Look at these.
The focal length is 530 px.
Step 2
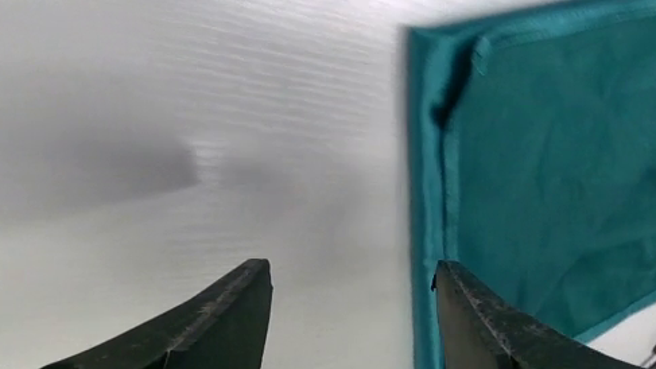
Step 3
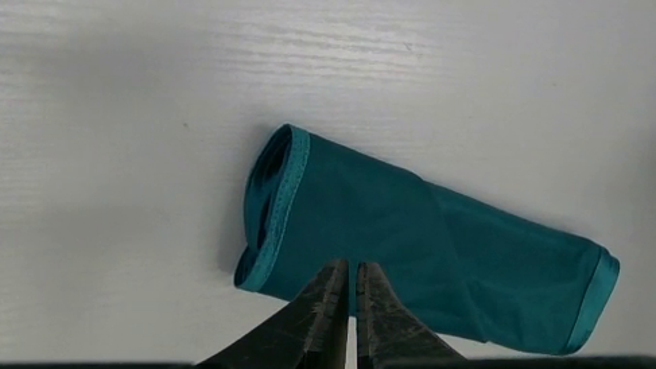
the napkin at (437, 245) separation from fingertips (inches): 5.8
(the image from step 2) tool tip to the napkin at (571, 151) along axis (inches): 4.0
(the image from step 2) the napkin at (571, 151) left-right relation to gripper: right
